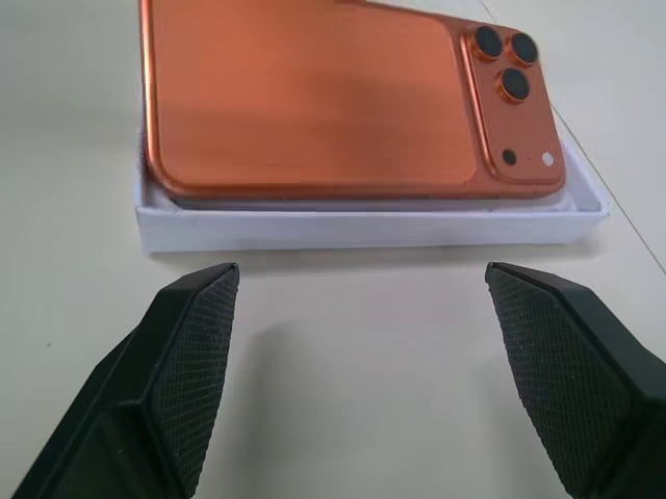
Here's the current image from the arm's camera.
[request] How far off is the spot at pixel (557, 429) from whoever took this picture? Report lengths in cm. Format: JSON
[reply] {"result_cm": 7.1}
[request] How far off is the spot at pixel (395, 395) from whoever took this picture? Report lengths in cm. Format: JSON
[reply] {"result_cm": 11.9}
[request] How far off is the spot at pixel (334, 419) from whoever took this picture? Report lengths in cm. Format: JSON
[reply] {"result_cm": 11.3}
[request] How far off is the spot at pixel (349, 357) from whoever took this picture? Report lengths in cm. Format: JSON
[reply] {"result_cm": 12.4}
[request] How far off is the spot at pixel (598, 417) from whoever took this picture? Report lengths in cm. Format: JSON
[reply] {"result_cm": 6.1}
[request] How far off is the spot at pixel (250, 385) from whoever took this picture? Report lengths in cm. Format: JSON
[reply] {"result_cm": 11.2}
